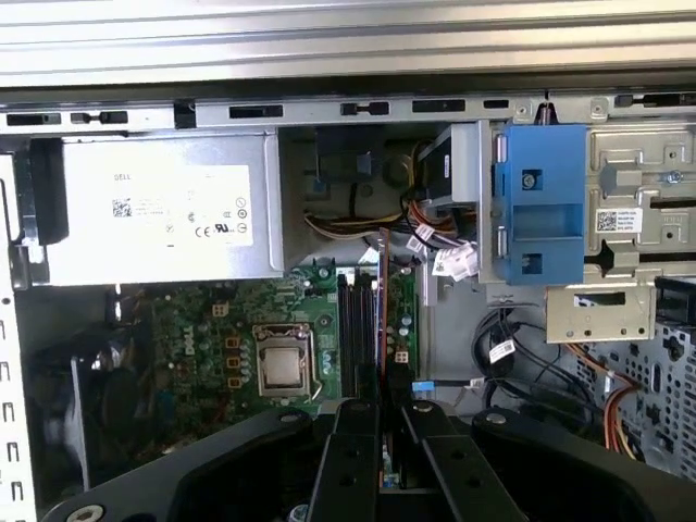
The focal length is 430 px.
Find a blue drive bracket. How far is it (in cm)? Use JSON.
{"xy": [539, 173], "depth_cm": 22.0}
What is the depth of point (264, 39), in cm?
20.6
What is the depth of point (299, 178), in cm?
32.8
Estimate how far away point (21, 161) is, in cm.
21.5
